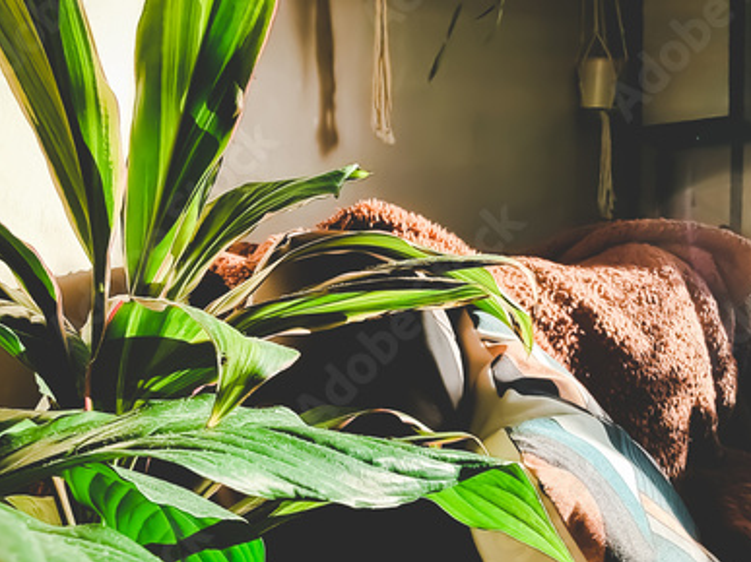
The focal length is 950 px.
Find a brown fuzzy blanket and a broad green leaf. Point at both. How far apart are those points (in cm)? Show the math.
Brown fuzzy blanket: pixel (654, 363), depth ~ 164.7 cm
Broad green leaf: pixel (179, 357), depth ~ 77.9 cm
Difference in the image plane ~ 58.8 cm
Depth difference = 164.7 - 77.9 = 86.8 cm
Distance = sqrt(difference in the image plane**2 + depth difference**2) = sqrt(58.8**2 + 86.8**2) = 104.8 cm
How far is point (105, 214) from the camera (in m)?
0.74
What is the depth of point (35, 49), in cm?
70.7
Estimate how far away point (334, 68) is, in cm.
200.4
